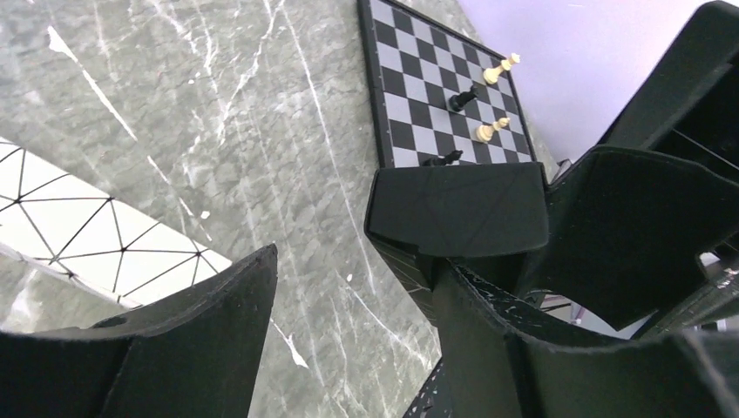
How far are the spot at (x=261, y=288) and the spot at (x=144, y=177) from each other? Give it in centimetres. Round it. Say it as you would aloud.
Twenty-one centimetres.
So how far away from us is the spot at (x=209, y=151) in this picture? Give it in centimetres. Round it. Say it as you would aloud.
Thirty-two centimetres.
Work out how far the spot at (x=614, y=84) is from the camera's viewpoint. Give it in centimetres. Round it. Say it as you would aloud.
Sixty-one centimetres.
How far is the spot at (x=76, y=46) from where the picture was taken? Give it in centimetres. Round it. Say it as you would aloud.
Twenty-eight centimetres.
